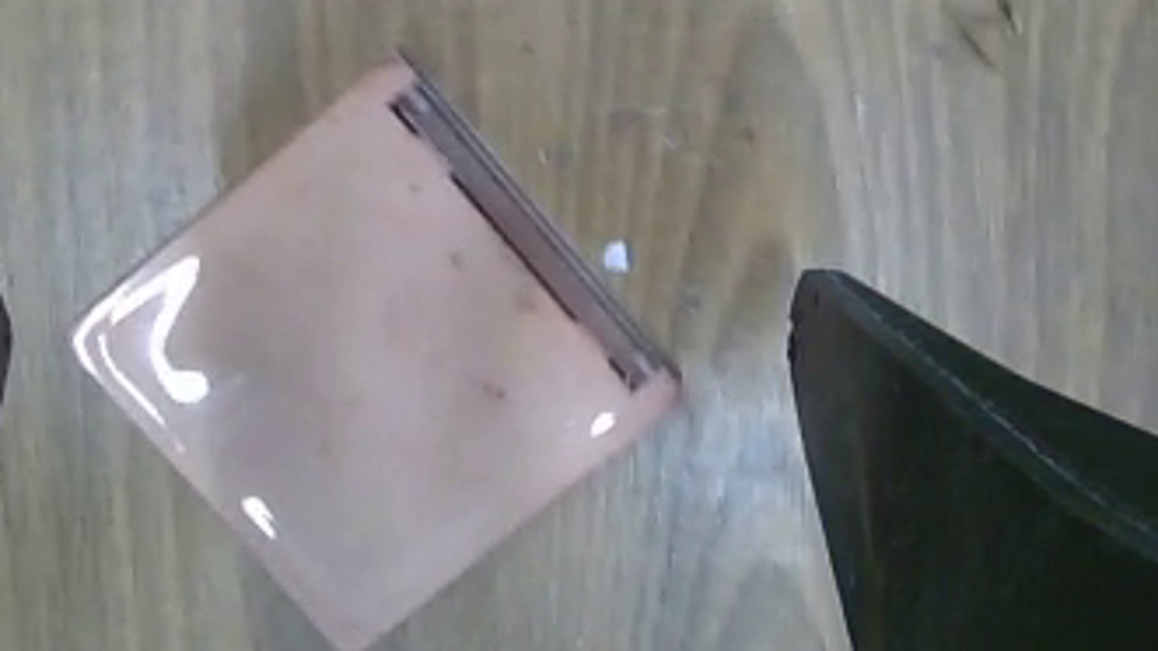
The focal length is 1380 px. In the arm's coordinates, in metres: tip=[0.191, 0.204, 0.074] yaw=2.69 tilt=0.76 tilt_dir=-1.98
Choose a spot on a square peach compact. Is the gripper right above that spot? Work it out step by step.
Square peach compact: pixel (372, 355)
Where the gripper would land: (417, 220)
Gap right in the picture: about -0.007 m
Gap up in the picture: about -0.021 m
Picture right, in the arm's axes = (cos(yaw), sin(yaw)) = (cos(2.69), sin(2.69)) = (-0.900, 0.436)
Picture up, in the arm's axes = (-sin(yaw), cos(yaw)) = (-0.436, -0.900)
Move = gap right * picture right + gap up * picture up = -0.007 * (-0.900, 0.436) + (-0.021) * (-0.436, -0.900) = (0.015, 0.016) m
New position = tip + move = (0.191, 0.204) + (0.015, 0.016) = (0.206, 0.220) m
Length of the move = sqrt(0.015^2 + 0.016^2) = 0.022 m
Lined up (within 0.02 m)? 0.022 >= 0.02, so no
